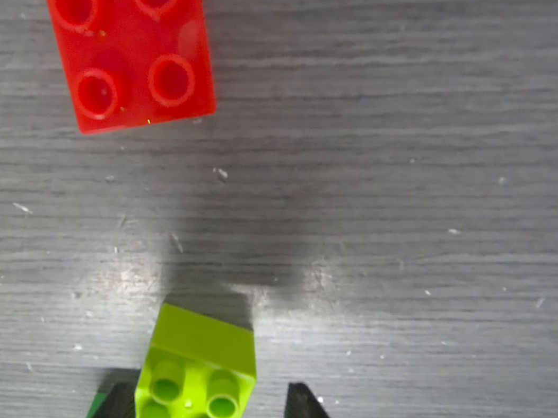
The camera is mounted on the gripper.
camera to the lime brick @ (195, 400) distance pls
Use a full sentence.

Looking through the camera, the lime brick @ (195, 400) is about 10.2 cm away.

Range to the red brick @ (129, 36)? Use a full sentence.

The camera sees the red brick @ (129, 36) at a depth of 6.9 cm.

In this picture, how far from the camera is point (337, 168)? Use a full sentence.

In this image, the depth of point (337, 168) is roughly 10.4 cm.

